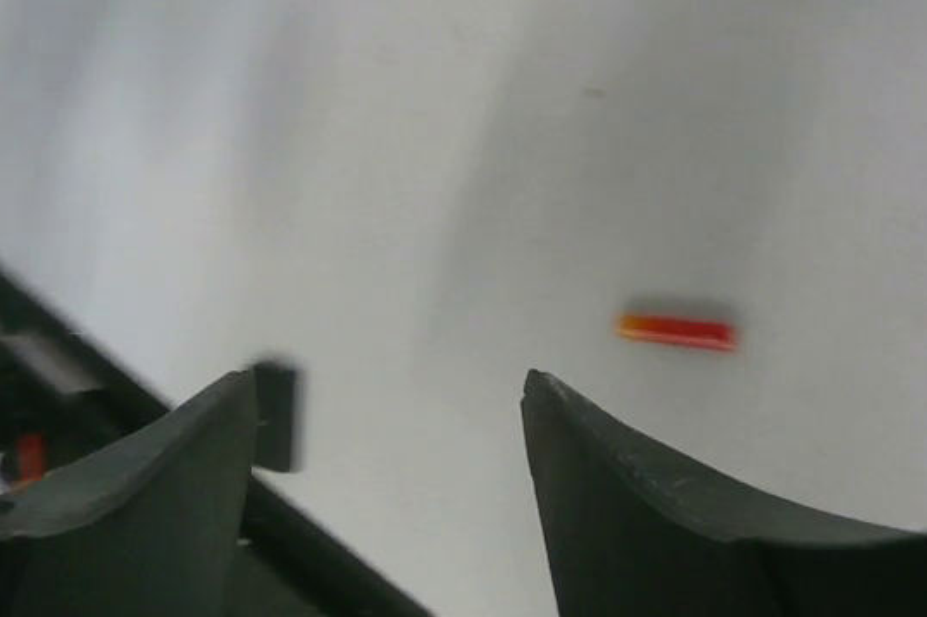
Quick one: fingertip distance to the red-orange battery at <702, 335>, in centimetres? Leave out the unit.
15.3
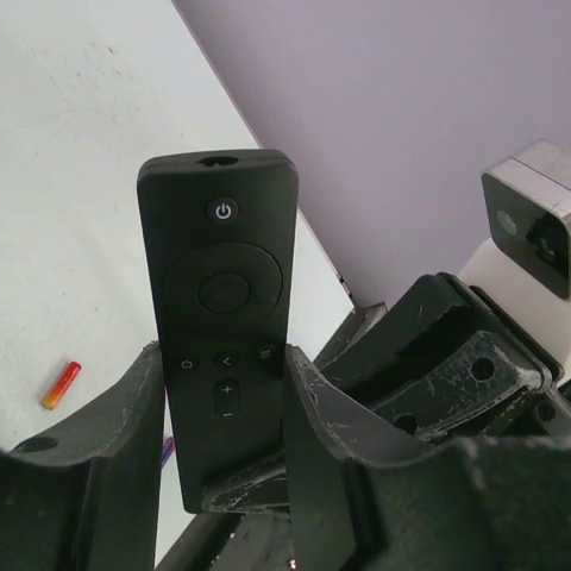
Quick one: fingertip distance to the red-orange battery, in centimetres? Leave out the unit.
27.8
